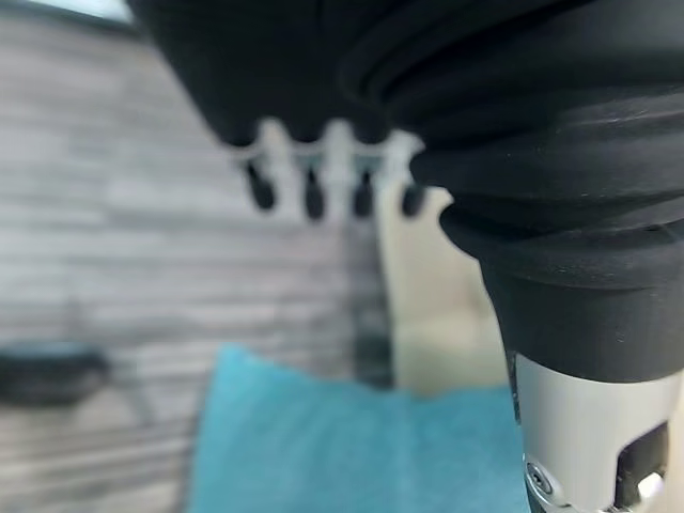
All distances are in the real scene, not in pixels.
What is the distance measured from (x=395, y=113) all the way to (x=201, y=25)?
0.160 ft

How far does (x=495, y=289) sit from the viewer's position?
89 mm

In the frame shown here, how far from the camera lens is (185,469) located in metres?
0.41

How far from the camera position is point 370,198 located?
13.1 cm

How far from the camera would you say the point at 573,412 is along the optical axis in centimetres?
8.7

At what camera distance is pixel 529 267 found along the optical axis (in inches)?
2.74

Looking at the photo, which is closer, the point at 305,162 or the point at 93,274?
the point at 305,162

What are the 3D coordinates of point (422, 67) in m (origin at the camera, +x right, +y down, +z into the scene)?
(0.014, -0.040, 0.065)

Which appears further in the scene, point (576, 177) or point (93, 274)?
point (93, 274)

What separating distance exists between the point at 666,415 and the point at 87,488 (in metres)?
0.50

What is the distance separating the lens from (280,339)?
1.710ft

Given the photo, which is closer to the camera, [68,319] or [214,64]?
[214,64]

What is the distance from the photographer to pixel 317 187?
0.415ft

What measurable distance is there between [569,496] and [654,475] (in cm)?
2.7

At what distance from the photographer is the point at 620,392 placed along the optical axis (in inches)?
3.15

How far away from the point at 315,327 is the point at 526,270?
1.643 ft

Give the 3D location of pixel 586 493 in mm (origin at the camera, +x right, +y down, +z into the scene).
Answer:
(80, 74, 113)

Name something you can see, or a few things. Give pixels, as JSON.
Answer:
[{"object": "blue cushion", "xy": [353, 442]}]
